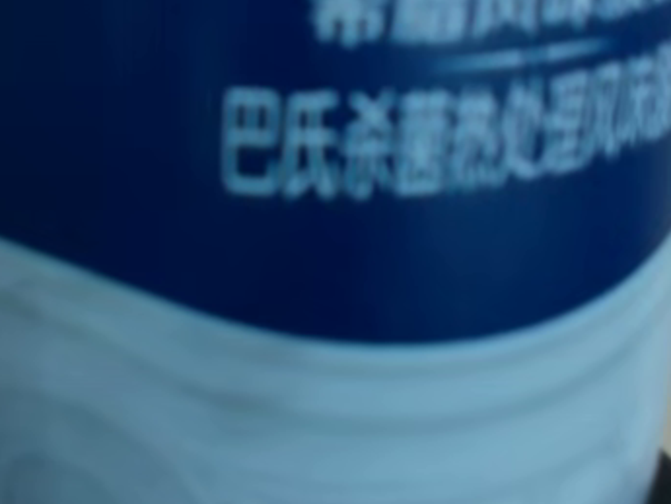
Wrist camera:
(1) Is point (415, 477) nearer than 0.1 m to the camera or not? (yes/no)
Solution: Yes
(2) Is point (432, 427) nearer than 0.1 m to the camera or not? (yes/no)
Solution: Yes
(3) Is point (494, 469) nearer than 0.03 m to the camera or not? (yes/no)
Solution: No
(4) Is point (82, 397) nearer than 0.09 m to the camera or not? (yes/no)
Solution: Yes
